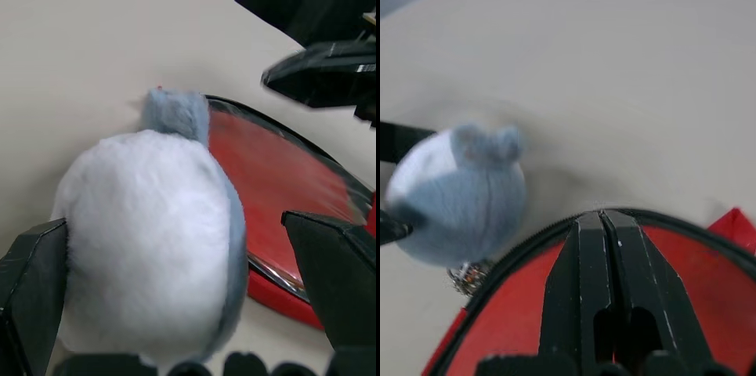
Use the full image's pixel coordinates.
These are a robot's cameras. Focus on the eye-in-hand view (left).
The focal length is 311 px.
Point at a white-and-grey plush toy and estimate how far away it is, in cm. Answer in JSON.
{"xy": [154, 250], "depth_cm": 7.8}
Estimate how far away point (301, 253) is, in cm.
9.5
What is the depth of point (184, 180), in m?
0.088
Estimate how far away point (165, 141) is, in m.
0.094
